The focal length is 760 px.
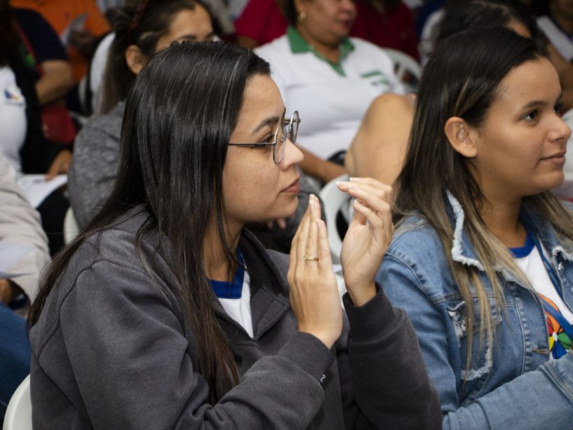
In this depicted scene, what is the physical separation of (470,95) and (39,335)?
1.04 meters

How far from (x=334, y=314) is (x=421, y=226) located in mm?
452

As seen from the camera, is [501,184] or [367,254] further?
[501,184]

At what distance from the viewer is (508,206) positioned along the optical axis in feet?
5.81

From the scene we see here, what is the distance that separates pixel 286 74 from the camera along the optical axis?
127 inches

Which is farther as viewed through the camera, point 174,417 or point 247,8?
point 247,8

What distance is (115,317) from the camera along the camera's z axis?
1.13 meters

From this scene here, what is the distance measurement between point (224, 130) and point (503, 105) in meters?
0.69

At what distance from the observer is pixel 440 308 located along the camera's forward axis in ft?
4.95

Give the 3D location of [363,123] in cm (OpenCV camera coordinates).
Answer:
(24, -28, 235)

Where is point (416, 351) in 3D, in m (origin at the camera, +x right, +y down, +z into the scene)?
(0.23, 0.24, 1.33)

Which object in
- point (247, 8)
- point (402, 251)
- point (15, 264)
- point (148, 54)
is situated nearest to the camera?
point (402, 251)

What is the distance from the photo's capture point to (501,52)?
169 cm

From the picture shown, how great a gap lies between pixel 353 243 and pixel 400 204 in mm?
432

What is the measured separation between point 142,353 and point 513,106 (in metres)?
0.99

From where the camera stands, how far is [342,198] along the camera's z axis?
242 centimetres

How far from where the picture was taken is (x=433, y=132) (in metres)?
1.74

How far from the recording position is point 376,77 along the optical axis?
3.44 m

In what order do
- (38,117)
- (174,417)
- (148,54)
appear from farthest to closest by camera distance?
(38,117)
(148,54)
(174,417)

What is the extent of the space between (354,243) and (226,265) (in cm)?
25

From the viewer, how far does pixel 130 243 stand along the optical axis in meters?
1.23

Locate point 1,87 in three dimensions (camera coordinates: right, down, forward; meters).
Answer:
(-1.11, -0.50, 2.95)

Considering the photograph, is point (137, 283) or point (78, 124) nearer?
point (137, 283)
